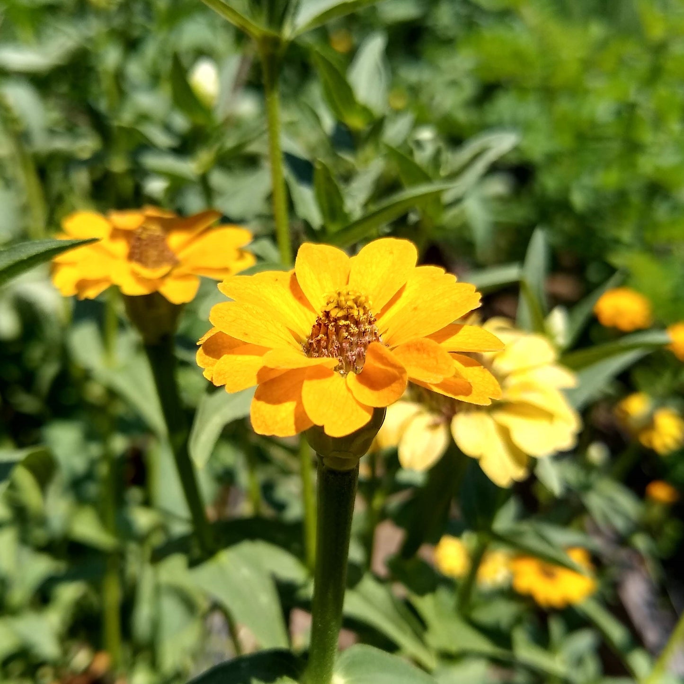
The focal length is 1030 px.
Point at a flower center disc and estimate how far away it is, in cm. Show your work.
Position in the image: (343, 331)
Endpoints: (335, 369), (354, 290)
Apparent size = sqrt((354 - 335)**2 + (369 - 290)**2) = 81 px
True size ~ 1.5 cm
Distance from the camera = focal length * true size / apparent size = 1030 * 1.5 / 81 = 19.1 cm
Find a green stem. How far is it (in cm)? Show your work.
Position in the image: (275, 148)
Endpoints: (265, 39), (285, 265)
Apparent size = sqrt((285 - 265)**2 + (265 - 39)**2) = 227 px
True size ~ 4.8 cm
Distance from the camera = focal length * true size / apparent size = 1030 * 4.8 / 227 = 21.8 cm
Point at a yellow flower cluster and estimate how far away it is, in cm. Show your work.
Position in the image: (148, 253)
Endpoints: (53, 260), (251, 241)
Apparent size = sqrt((251 - 53)**2 + (260 - 241)**2) = 199 px
True size ~ 4.2 cm
Distance from the camera = focal length * true size / apparent size = 1030 * 4.2 / 199 = 21.7 cm
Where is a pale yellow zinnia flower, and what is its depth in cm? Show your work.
Position in the image: (493, 423)
Endpoints: (378, 446), (575, 382)
Apparent size = sqrt((575 - 378)**2 + (446 - 382)**2) = 207 px
True size ~ 4.5 cm
Distance from the camera = focal length * true size / apparent size = 1030 * 4.5 / 207 = 22.4 cm
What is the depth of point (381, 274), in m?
0.19
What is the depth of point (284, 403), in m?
0.17
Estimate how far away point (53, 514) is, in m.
0.33
